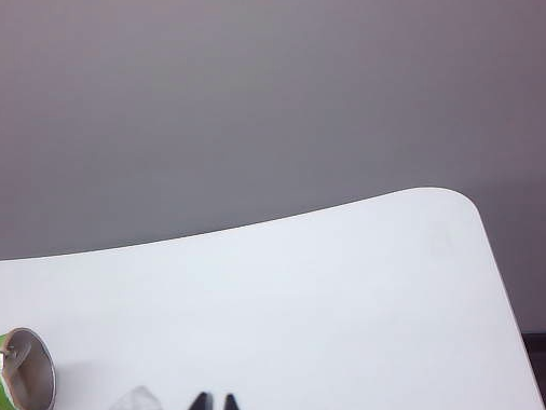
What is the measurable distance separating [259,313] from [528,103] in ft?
1.773

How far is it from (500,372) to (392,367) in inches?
2.59

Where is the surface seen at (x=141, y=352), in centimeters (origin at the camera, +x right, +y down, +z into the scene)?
(-10.9, 12.3, 40.6)

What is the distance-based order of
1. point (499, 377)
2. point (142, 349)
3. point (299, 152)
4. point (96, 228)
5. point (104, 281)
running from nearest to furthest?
1. point (499, 377)
2. point (142, 349)
3. point (104, 281)
4. point (299, 152)
5. point (96, 228)

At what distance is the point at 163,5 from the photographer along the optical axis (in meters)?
0.690

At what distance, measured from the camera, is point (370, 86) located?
727 mm

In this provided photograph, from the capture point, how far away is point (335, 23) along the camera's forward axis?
67.7 cm

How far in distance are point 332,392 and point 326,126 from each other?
1.689 ft

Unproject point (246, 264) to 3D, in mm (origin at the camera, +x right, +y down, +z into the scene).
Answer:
(-25, 56, 460)

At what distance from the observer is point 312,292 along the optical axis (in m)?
0.408

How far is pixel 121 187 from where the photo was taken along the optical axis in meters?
0.915

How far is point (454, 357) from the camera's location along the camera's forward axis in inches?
12.85

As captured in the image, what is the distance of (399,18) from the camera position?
662 millimetres

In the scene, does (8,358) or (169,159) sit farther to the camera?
(169,159)

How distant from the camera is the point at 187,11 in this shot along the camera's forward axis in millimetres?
690

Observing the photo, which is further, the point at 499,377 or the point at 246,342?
the point at 246,342

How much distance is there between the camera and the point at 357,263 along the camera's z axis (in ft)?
1.379

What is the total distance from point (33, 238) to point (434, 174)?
81.9cm

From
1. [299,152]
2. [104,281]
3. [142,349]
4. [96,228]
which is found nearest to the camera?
[142,349]

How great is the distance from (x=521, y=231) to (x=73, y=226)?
85.3cm

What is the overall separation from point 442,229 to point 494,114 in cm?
38.8

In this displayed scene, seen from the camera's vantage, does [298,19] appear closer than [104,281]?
No

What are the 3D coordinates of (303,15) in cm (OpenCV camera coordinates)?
(4.2, -25.8, 67.6)
